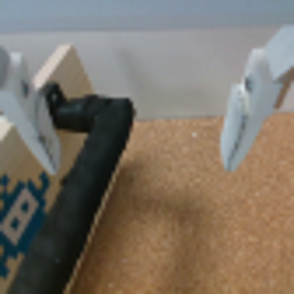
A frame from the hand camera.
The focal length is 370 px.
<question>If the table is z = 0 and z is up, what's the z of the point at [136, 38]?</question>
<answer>12.6 cm</answer>
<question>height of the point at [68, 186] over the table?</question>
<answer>16.3 cm</answer>
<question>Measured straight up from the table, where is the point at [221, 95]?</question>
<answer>2.9 cm</answer>
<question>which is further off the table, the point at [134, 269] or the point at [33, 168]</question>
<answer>The point at [33, 168]</answer>
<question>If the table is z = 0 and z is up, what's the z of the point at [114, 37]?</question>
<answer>13.1 cm</answer>
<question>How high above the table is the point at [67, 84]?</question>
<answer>15.5 cm</answer>
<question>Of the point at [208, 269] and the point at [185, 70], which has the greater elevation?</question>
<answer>The point at [185, 70]</answer>
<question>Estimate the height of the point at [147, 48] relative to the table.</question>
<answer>11.0 cm</answer>
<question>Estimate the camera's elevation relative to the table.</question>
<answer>33.0 cm</answer>
